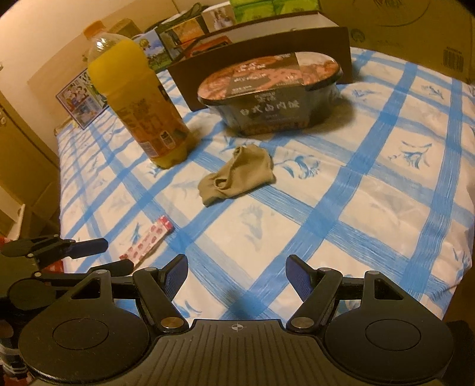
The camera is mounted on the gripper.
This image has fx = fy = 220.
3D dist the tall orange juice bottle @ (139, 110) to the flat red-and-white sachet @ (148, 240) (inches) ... 7.2
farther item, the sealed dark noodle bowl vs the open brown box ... open brown box
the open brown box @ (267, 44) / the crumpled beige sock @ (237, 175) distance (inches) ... 9.4
